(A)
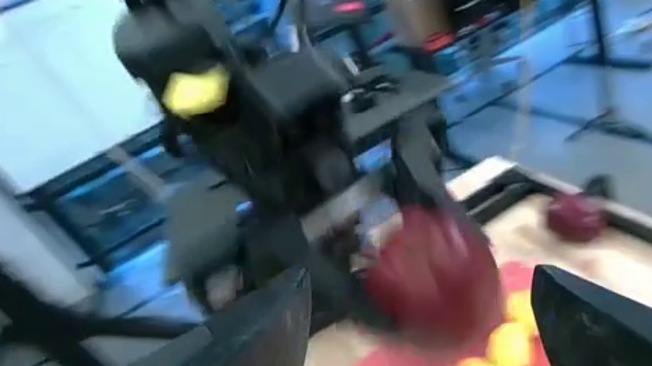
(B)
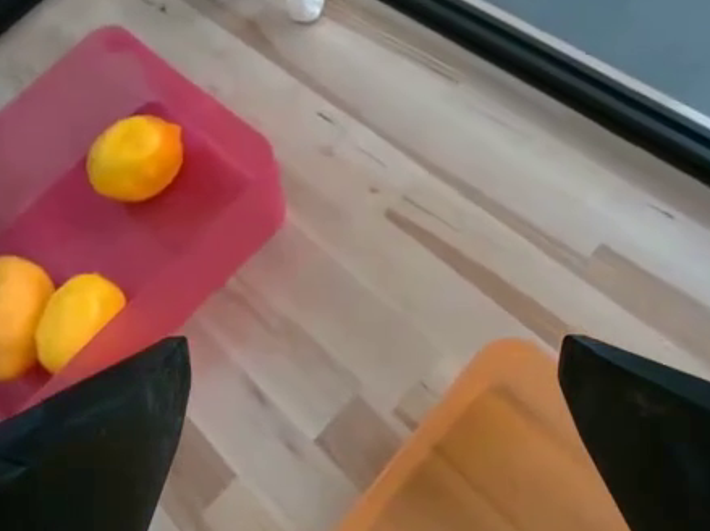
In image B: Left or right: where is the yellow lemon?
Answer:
Left
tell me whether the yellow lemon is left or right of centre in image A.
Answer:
Right
